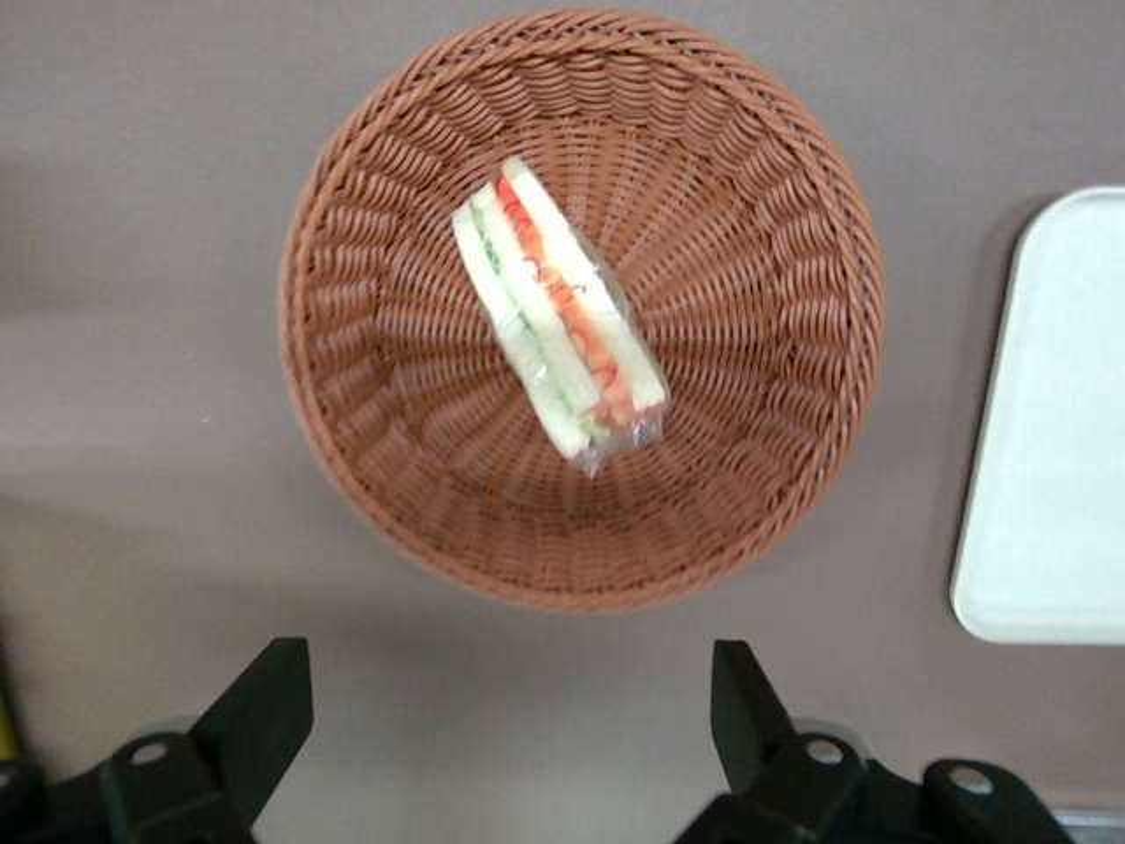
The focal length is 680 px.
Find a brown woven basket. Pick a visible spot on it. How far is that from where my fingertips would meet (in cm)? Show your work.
Where the fingertips would meet: at (516, 649), depth ≈ 16.3 cm
Brown woven basket: at (721, 203), depth ≈ 34.5 cm
Forward = object depth − fingertip depth = 34.5 − 16.3 = 18.2 cm
Right of the fingertips ≈ 9.0 cm
Down from the fingertips ≈ -16.8 cm
Straight-line distance = √(forward² + right² + down²) = √(18.2² + 9.0² + (-16.8)²) = 26.4 cm
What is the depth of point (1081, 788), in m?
0.463
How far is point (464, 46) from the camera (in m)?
0.289
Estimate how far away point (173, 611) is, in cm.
45.3
